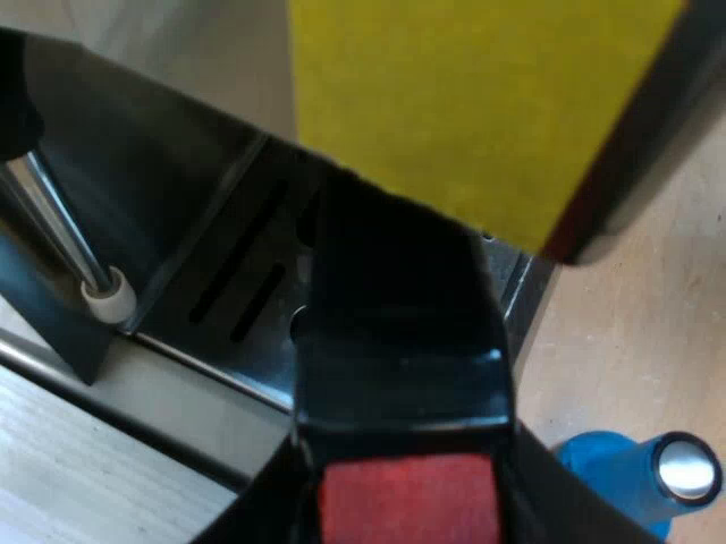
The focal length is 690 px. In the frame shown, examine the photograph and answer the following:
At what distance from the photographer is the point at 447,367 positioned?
8.2 cm

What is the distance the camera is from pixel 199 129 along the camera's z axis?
226 mm

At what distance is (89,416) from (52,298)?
0.173 feet

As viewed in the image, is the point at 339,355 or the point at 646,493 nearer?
the point at 339,355

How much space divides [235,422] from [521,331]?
4.27 inches

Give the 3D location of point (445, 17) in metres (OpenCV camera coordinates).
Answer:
(0.005, -0.020, 0.052)

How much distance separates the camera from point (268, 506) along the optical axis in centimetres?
8.1

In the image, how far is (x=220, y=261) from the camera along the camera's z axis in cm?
25.7

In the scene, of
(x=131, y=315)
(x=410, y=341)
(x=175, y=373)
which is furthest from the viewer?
(x=175, y=373)

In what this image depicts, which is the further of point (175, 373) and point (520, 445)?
point (175, 373)

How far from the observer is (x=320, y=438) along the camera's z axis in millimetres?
80

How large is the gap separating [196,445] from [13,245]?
3.58 inches

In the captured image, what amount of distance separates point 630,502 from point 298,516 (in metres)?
0.192

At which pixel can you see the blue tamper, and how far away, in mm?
(618, 476), 247 mm

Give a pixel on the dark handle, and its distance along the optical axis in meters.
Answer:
[397,329], 0.086 meters

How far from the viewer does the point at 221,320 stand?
24.6 cm

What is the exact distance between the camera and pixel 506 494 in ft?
0.269

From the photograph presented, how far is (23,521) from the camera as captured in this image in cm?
21.6

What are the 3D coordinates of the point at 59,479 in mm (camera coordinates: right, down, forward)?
(-100, 61, 222)
